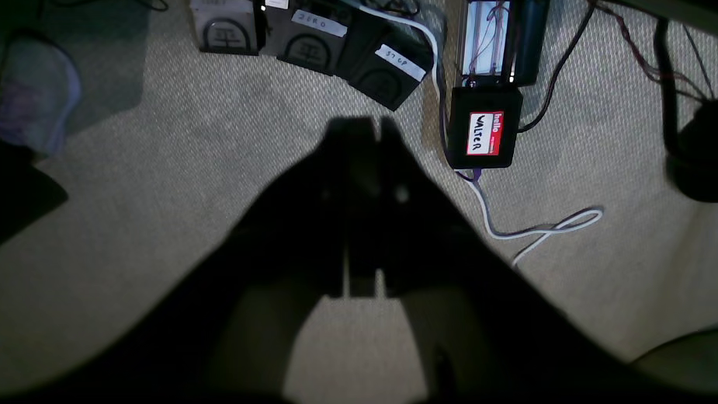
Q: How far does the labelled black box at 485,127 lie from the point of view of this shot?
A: ~22.5 inches
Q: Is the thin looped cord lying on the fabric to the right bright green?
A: No, that cord is a pale whitish colour.
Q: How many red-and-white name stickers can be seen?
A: One
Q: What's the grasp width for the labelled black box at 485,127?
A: ~3.6 inches
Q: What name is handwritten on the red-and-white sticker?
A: The handwriting on the sticker reads "WALTER".
